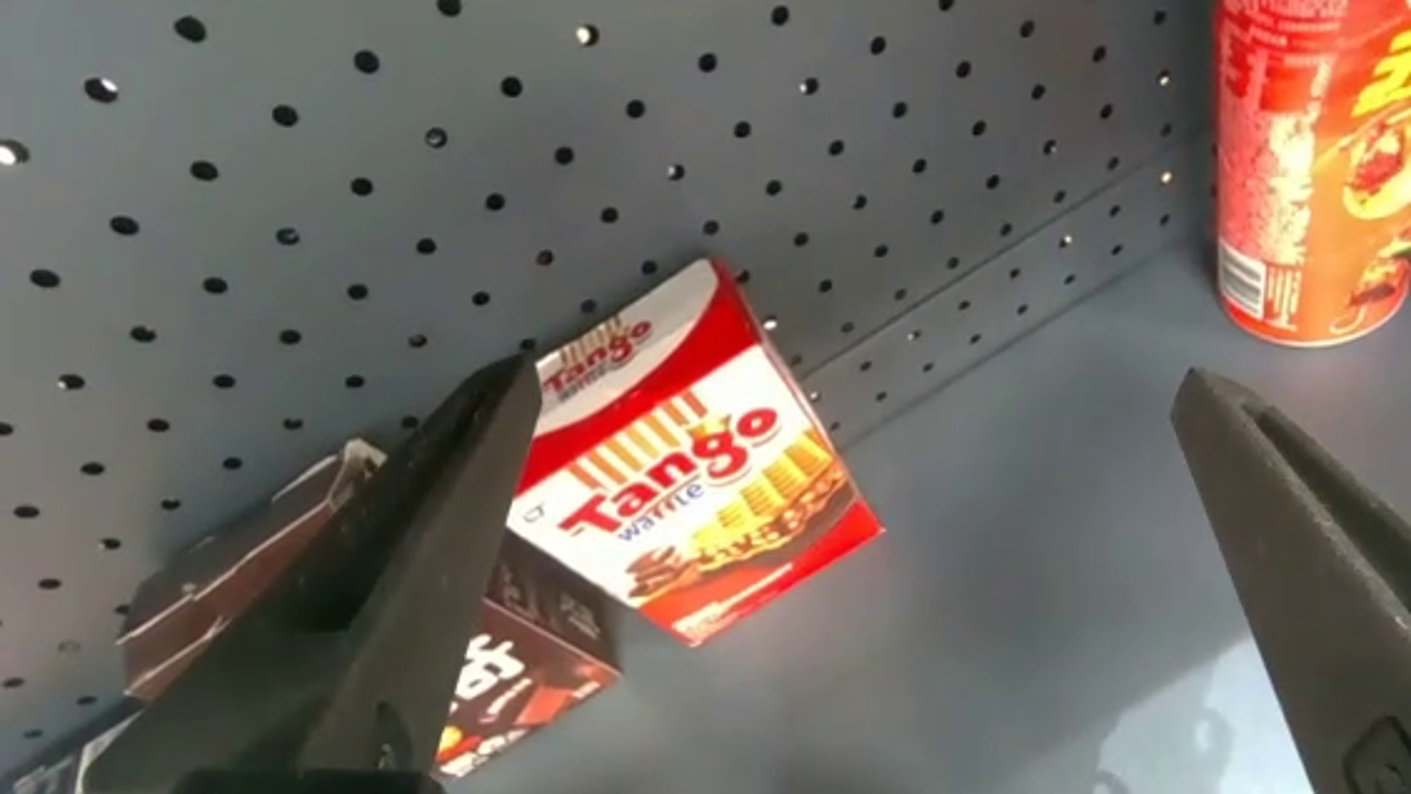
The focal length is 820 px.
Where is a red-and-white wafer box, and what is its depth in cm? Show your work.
Location: (688, 498)
Edges: (545, 548), (799, 389)
Apparent span = √((799 - 545)² + (548 - 389)²) = 300 px
Real span ≈ 9.8 cm
Depth = focal length · real span / apparent span = 820 · 9.8 / 300 = 26.8 cm
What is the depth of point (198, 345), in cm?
22.9
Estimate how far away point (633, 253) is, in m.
0.27
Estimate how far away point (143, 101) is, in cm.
18.5
